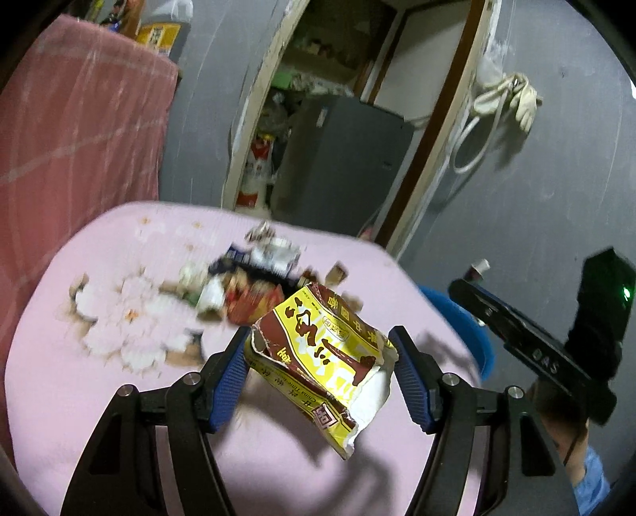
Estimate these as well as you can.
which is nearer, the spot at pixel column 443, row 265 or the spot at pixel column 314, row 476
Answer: The spot at pixel column 314, row 476 sits closer.
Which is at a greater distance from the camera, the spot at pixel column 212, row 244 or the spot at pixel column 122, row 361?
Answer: The spot at pixel column 212, row 244 is the more distant one.
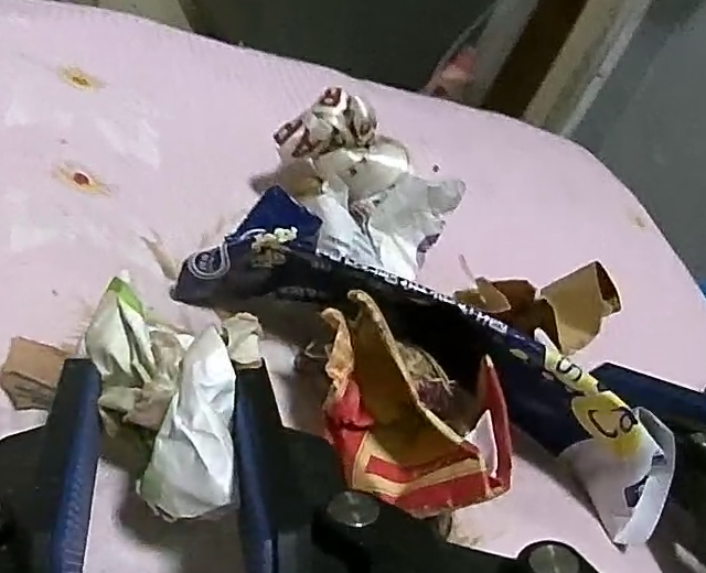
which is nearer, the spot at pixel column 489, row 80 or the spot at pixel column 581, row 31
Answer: The spot at pixel column 581, row 31 sits closer.
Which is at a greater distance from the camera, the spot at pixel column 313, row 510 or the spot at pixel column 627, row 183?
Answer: The spot at pixel column 627, row 183 is the more distant one.
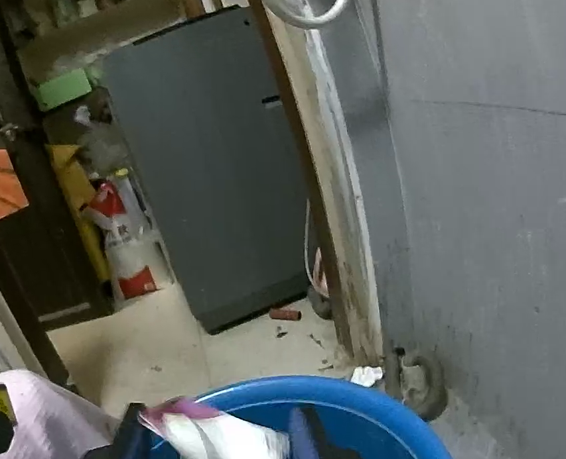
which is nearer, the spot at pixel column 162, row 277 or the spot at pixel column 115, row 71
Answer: The spot at pixel column 115, row 71 sits closer.
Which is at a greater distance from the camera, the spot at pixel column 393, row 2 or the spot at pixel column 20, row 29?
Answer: The spot at pixel column 20, row 29 is the more distant one.
